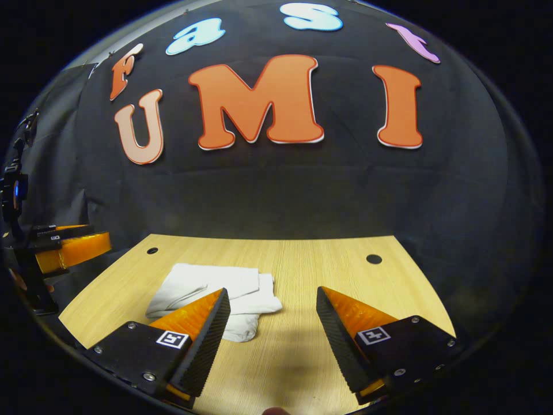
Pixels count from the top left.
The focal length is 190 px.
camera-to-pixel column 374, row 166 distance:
509 mm
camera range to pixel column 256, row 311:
344 mm
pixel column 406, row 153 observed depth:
461 mm
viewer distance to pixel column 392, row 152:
471 mm
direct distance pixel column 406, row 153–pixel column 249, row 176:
525 mm
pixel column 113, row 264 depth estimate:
508 mm
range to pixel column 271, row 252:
616 mm
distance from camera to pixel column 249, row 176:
575 mm
